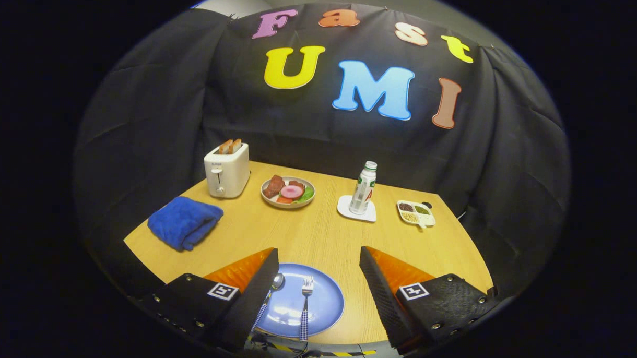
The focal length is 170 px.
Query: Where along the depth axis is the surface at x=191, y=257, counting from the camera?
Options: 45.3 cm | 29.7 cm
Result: 29.7 cm
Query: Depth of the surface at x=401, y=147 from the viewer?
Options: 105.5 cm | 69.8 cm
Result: 69.8 cm
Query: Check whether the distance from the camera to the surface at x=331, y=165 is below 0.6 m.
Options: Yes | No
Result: No
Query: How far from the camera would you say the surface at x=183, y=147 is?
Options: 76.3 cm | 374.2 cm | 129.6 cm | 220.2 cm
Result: 76.3 cm
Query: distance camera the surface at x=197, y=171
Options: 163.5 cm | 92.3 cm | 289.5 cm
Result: 92.3 cm
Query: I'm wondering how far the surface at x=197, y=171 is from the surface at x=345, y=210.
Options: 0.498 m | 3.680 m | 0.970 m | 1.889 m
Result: 0.970 m
